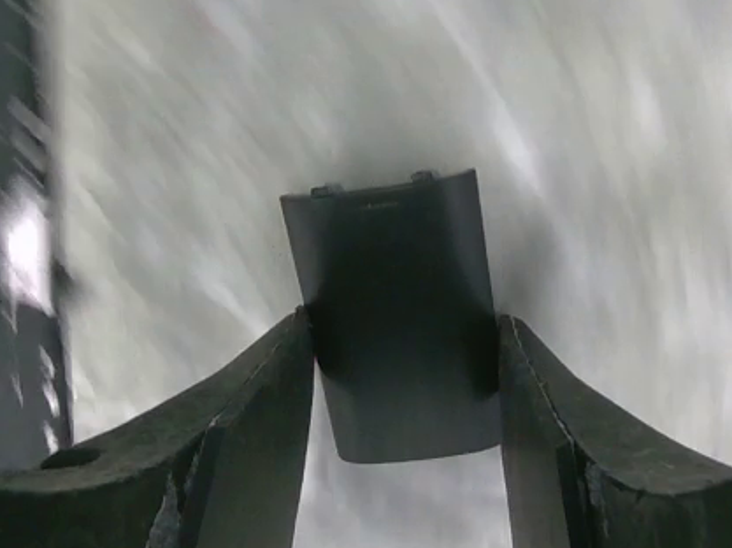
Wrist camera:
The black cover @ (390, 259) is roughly 3.6 centimeters across.
